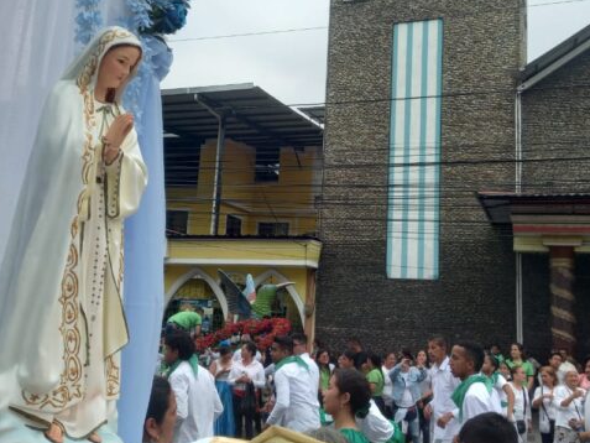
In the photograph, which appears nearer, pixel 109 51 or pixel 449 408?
pixel 109 51

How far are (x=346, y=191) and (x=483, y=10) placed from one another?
5.89 metres

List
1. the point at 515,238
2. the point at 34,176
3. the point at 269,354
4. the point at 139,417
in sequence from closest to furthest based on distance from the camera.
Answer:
the point at 34,176 → the point at 139,417 → the point at 269,354 → the point at 515,238

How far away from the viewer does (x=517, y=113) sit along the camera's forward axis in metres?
17.3

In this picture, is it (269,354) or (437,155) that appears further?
(437,155)

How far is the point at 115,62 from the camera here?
231 cm

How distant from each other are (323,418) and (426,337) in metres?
10.2

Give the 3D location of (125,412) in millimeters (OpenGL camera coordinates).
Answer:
(-733, -825, -3018)

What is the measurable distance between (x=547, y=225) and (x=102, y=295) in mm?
13622

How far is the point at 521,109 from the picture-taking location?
1740 centimetres

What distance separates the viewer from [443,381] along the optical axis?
273 inches

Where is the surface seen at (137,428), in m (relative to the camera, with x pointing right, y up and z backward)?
(-0.70, -0.91, -3.09)

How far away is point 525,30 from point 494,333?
8.13m

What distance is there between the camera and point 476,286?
1662cm

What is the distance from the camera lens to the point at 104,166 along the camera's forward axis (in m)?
2.26

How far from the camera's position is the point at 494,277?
1648 cm

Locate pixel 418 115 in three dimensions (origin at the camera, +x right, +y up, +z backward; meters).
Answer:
(3.23, 2.77, -17.93)

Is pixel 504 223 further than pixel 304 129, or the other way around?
pixel 304 129

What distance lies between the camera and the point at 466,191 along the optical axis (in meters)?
17.1

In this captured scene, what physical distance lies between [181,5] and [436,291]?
14.4 meters

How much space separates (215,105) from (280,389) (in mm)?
13984

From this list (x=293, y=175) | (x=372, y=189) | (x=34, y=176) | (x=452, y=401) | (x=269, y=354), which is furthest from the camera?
(x=293, y=175)

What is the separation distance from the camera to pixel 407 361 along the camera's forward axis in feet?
37.1
